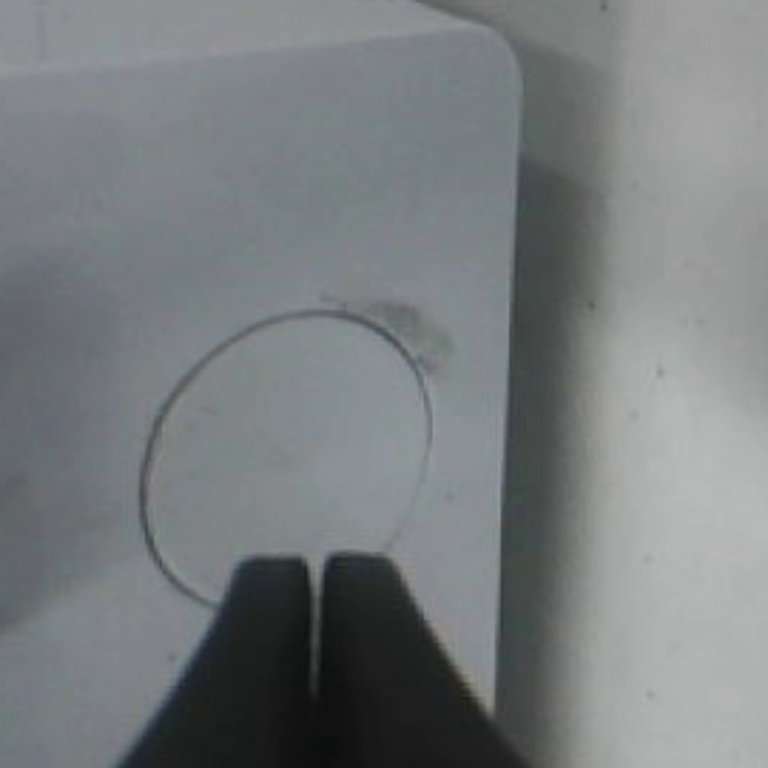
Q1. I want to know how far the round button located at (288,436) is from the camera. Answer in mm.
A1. Approximately 157 mm.

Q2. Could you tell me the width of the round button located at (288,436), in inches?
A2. Looks like 1.4 in.

